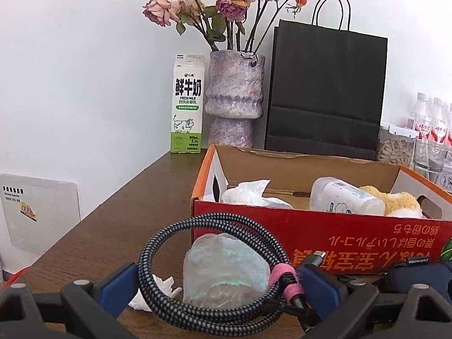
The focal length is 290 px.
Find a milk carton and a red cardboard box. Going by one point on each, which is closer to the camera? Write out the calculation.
Milk carton: at (189, 72), depth ≈ 62.0 cm
Red cardboard box: at (359, 244), depth ≈ 23.8 cm
Compare the depths: 23.8 < 62.0
Closer: red cardboard box
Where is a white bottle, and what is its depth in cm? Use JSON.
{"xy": [333, 195], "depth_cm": 30.8}
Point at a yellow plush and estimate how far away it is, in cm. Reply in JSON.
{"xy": [402, 203], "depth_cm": 30.7}
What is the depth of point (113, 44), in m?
0.706
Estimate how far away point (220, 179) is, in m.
0.409
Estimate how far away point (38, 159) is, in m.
0.870
